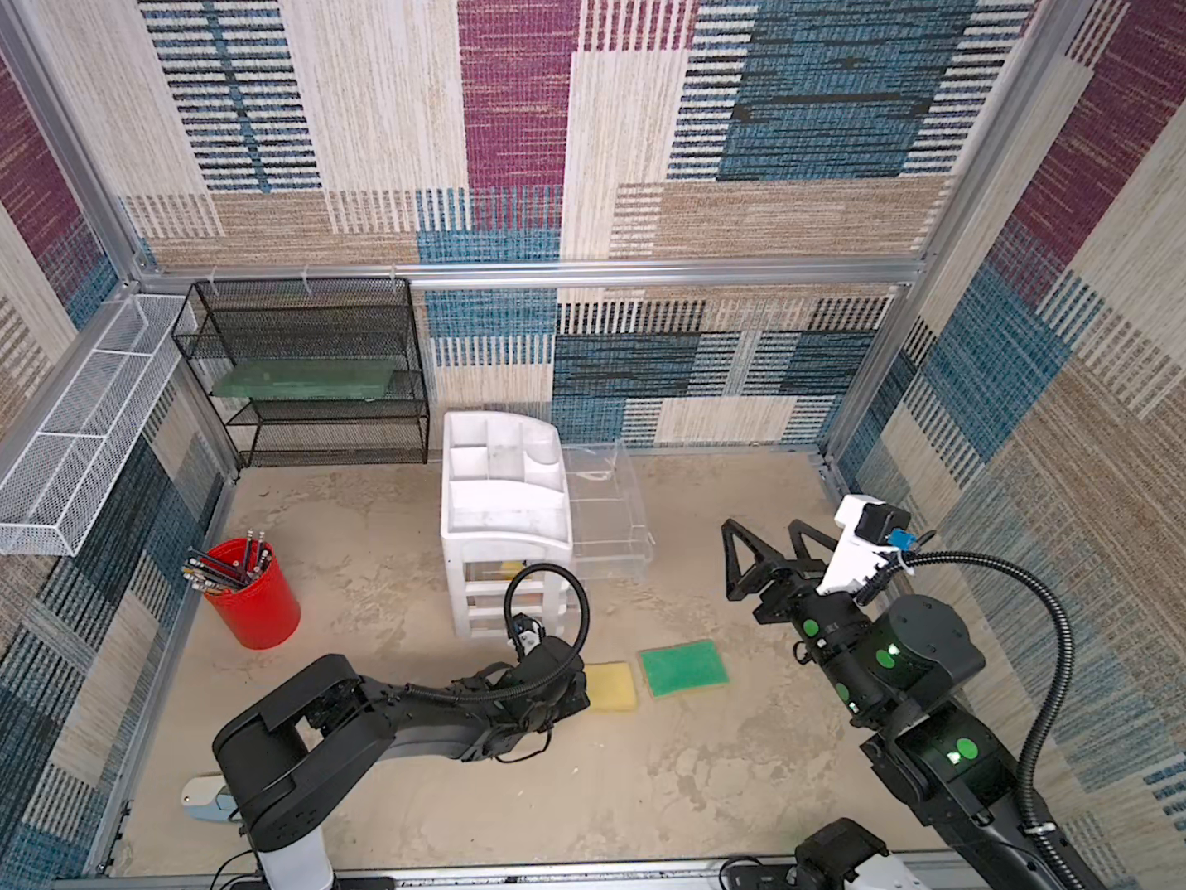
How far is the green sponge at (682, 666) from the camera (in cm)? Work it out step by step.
Physical size ≈ 12.4 cm
Edge pixels: (643, 675), (721, 658)
Size in pixels = √((721 − 643)² + (675 − 658)²) = 80 px
Focal length ≈ 630 px
Depth = focal length × physical size / size in pixels = 630 × 12.4 / 80 = 97.7 cm
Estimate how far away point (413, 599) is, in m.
1.037
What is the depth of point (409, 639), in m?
0.993
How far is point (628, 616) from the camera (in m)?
1.012
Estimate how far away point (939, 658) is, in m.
0.452
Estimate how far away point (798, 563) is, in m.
0.568
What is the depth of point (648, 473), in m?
1.202
